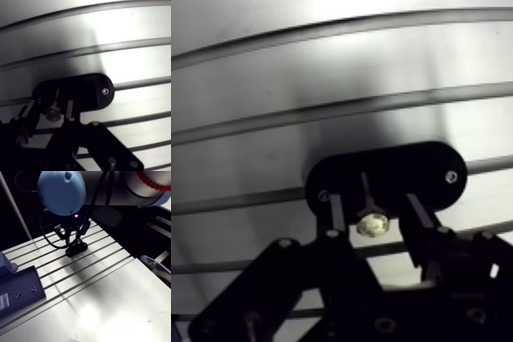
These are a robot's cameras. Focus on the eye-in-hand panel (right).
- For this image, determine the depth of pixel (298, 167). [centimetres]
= 22
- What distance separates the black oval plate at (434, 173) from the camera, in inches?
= 9
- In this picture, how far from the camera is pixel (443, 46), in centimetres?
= 20
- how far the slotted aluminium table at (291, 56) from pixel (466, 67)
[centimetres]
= 11
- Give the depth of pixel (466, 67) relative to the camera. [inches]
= 8
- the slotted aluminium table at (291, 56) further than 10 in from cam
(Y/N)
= N
